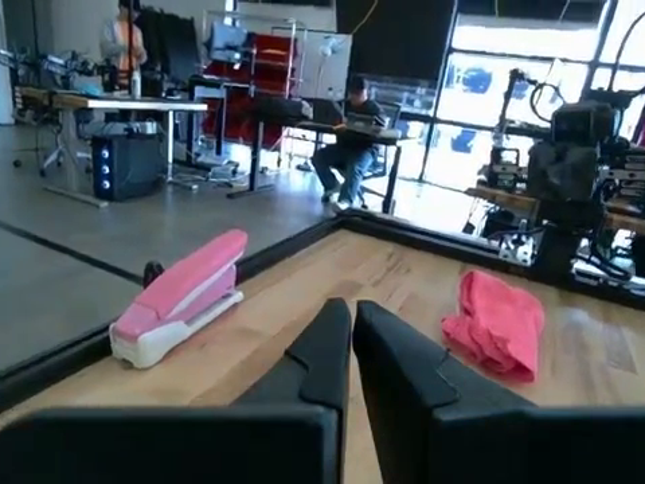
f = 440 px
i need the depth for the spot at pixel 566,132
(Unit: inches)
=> roughly 21.4 in
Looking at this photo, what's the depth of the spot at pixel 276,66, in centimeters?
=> roughly 436.4 cm
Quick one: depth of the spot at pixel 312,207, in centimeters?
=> roughly 389.3 cm
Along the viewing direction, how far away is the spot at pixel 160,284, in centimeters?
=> roughly 38.9 cm
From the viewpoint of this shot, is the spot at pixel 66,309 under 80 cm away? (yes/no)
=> no
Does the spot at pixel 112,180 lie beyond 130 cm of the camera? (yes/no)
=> yes
